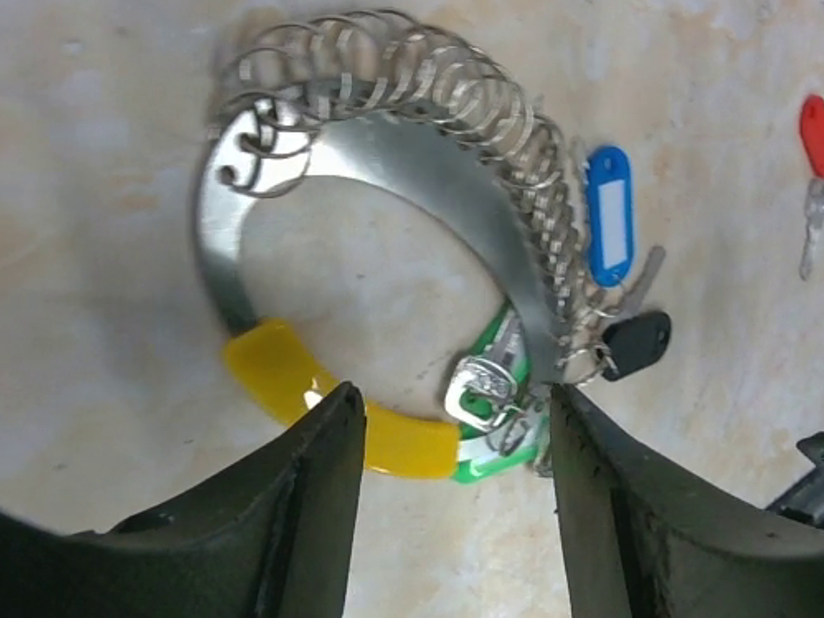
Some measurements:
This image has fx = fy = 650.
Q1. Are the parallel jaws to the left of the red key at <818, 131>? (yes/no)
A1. yes

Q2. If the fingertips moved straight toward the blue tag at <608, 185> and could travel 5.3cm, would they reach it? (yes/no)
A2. no

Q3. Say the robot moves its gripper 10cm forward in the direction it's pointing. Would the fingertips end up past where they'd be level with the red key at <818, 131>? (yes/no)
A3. no

